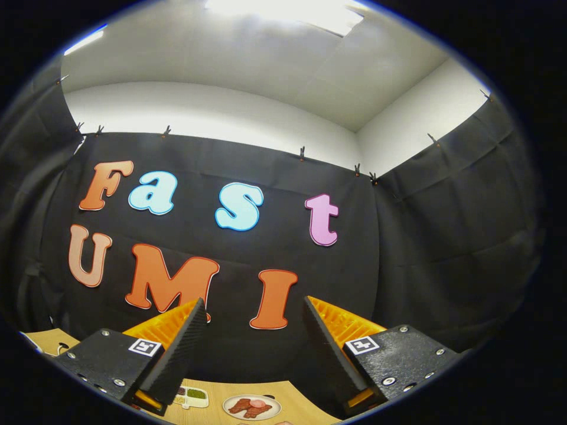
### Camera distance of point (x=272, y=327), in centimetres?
Roughly 63.7 centimetres.

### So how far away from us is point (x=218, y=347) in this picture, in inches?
Roughly 20.9 inches.

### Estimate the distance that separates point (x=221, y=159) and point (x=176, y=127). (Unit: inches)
Roughly 33.0 inches.

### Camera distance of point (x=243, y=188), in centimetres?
Roughly 88.7 centimetres.

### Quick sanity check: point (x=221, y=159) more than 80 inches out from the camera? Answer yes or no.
No.

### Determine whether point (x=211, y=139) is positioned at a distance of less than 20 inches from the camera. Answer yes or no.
No.

